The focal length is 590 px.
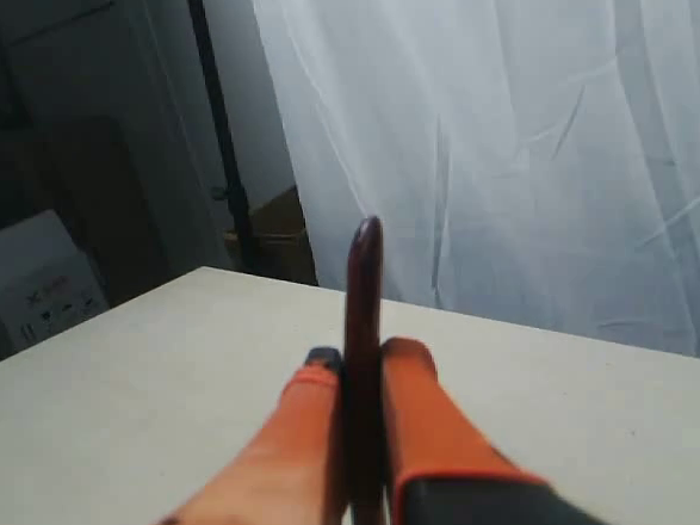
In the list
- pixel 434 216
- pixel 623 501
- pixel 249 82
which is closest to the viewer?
pixel 623 501

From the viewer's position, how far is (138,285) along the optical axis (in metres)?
1.467

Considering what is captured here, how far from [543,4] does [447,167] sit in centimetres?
17.3

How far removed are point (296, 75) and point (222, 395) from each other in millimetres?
372

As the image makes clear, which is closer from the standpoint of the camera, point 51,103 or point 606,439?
point 606,439

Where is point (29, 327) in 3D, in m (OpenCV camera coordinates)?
(-0.602, 0.121, 1.129)

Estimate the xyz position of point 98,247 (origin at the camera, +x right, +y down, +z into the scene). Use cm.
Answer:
(-58.8, -3.6, 138.9)

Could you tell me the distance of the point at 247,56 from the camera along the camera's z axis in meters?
0.953

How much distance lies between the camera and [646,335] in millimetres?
524

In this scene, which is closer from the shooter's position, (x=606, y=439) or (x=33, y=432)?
(x=606, y=439)

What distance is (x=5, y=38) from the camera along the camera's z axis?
157.9 centimetres

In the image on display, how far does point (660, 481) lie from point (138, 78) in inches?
50.57

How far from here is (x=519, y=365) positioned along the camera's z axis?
0.406 meters

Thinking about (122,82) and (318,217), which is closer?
(318,217)

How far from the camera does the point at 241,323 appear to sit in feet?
1.833

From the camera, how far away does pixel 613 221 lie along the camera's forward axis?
0.503m

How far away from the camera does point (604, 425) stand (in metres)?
0.337

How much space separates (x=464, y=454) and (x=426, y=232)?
0.565 meters

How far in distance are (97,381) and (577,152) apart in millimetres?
452

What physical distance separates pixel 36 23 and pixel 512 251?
4.688 feet

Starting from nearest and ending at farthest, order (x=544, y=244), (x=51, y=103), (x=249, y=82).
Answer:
(x=544, y=244) → (x=249, y=82) → (x=51, y=103)

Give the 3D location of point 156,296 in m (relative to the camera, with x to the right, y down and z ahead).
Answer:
(-0.219, 0.038, 0.673)

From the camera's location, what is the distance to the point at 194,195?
52.67 inches
